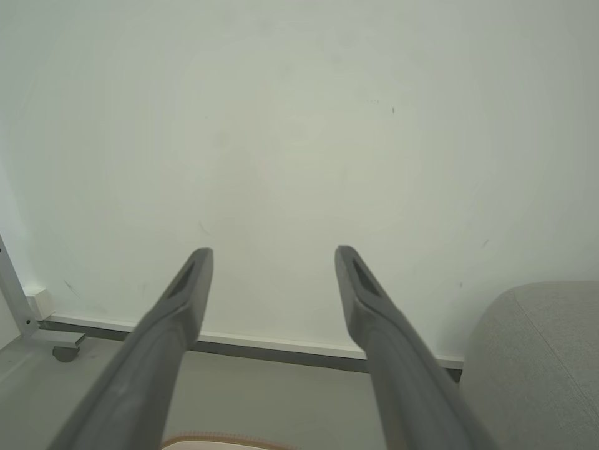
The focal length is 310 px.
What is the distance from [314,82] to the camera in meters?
0.545

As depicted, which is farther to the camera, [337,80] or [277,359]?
[277,359]

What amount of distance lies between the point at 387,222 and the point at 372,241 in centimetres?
4.8

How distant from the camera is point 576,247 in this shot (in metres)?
0.543

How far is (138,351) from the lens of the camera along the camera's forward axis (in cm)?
6.8

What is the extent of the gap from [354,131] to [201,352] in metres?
0.669

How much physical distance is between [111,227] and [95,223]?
4.4cm

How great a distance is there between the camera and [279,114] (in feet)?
1.873

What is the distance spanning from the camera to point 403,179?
1.851ft

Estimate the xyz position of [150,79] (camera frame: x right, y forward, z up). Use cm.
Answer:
(-28.7, 59.4, 28.1)

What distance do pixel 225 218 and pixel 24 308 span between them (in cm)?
60.7

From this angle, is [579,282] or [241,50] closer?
[579,282]

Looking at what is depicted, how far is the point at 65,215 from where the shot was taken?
0.729 m

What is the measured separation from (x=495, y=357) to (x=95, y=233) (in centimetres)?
85.7

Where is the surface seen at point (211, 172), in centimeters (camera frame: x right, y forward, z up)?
(-18.0, 62.8, 10.7)

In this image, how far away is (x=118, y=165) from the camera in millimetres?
662

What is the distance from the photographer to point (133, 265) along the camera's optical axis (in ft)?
2.421

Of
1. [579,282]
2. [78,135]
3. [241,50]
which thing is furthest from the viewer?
[78,135]

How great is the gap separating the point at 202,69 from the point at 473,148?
49.6 centimetres

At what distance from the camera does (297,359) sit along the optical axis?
2.431 ft

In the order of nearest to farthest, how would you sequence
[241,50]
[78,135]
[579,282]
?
[579,282], [241,50], [78,135]

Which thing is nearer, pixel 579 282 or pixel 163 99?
pixel 579 282

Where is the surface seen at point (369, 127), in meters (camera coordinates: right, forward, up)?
(0.121, 0.550, 0.168)
